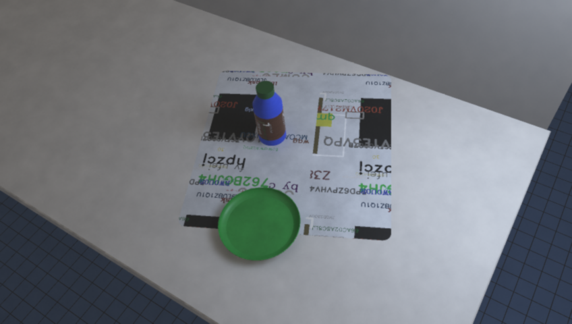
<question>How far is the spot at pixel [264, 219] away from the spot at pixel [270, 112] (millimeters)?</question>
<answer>176 mm</answer>
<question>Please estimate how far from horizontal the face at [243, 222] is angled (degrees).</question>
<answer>0°</answer>
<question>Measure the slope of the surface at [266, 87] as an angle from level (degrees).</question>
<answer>0°</answer>
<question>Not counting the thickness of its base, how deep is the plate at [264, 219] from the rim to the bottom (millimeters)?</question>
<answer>10 mm</answer>
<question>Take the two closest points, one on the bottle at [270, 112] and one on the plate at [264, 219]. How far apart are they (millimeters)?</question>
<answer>98 mm</answer>
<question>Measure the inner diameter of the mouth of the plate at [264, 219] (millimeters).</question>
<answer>130 mm</answer>
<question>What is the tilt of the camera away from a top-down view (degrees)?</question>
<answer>37°</answer>
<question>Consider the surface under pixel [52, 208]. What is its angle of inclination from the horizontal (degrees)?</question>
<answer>0°</answer>
